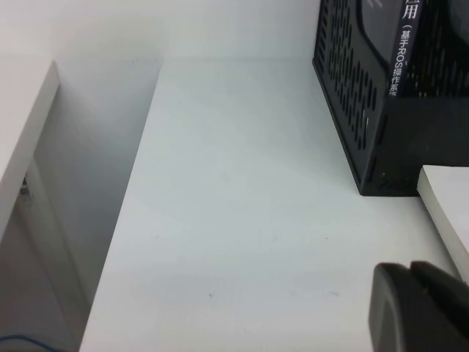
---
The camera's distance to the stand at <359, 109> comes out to 404 mm.
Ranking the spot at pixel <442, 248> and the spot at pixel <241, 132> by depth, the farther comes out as the spot at pixel <241, 132>.
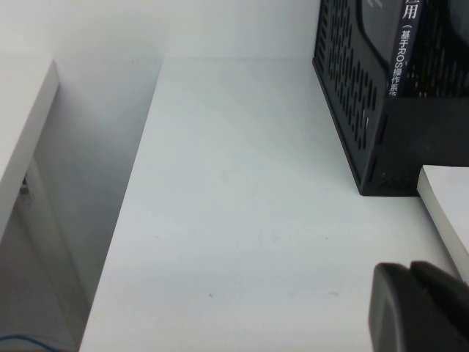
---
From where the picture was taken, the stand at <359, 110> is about 401 mm away.
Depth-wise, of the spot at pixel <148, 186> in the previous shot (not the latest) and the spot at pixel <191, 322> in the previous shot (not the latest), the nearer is the spot at pixel <191, 322> in the previous shot (not the latest).
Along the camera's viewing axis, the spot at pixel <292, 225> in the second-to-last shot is 363 mm out.
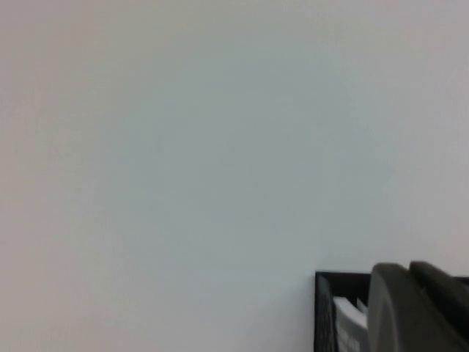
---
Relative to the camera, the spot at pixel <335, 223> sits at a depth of 563 mm.
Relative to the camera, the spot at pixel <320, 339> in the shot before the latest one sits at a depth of 284 mm.
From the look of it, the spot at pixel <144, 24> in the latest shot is 556 mm from the camera.
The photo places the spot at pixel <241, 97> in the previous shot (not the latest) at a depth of 531 mm.
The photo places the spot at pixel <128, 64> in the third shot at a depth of 559 mm.
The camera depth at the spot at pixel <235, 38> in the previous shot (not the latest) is 591 mm.
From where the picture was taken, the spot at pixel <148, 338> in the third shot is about 573 mm away.
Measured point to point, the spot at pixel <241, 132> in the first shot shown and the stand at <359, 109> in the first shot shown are 126 mm apart.
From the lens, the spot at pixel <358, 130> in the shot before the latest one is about 404 mm away.
